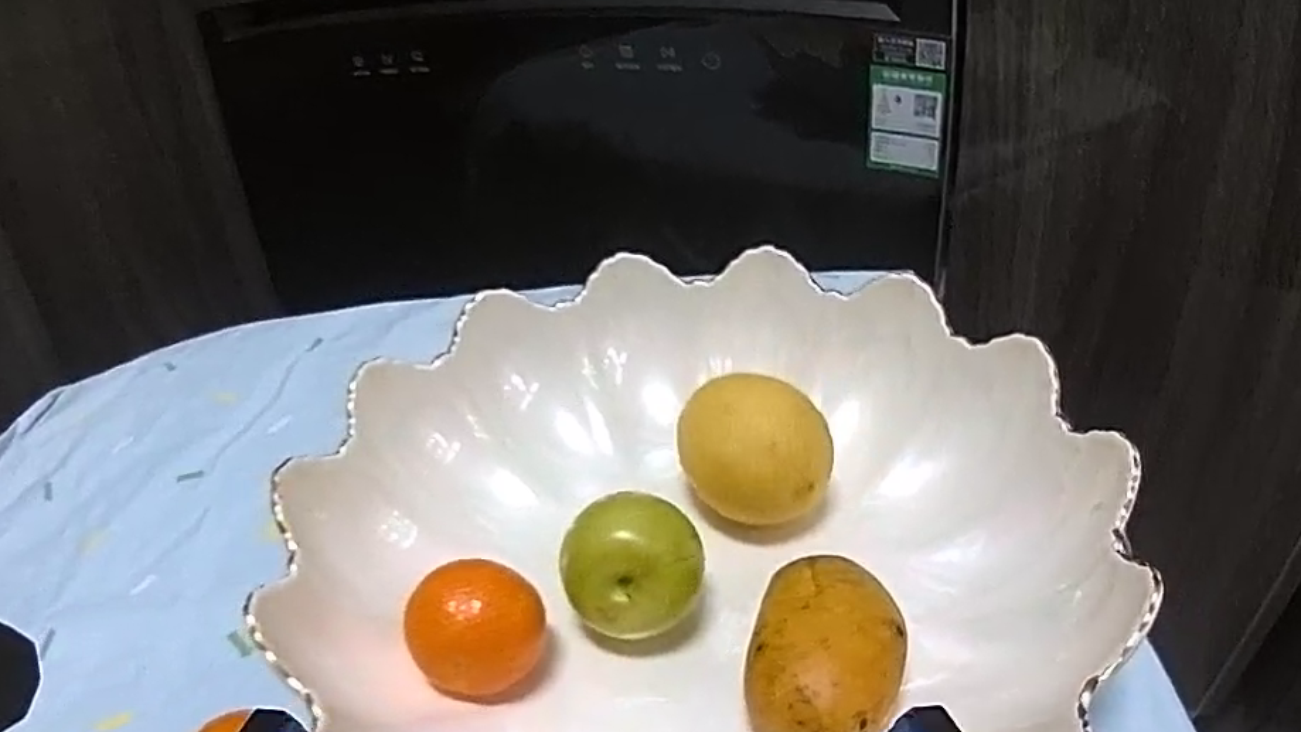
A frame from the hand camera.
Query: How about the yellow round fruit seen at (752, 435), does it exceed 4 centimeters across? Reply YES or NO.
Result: YES
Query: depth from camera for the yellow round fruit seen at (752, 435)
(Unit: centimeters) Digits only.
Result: 29.6
